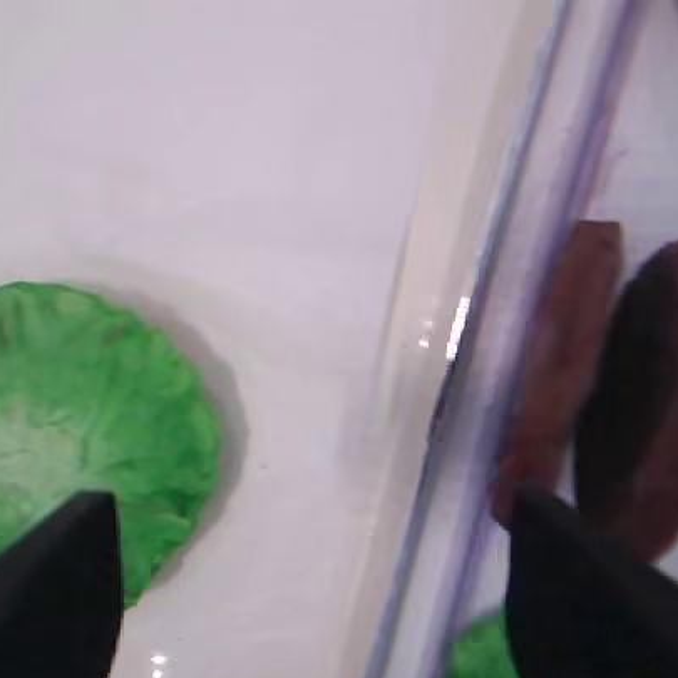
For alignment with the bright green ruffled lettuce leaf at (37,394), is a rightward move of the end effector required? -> no
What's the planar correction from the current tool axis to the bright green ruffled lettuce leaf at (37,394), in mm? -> left 95, down 42
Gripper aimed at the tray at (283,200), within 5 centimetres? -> yes
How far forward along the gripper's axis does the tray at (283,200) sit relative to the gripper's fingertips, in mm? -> 185
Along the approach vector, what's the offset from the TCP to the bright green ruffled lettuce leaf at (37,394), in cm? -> 15.7
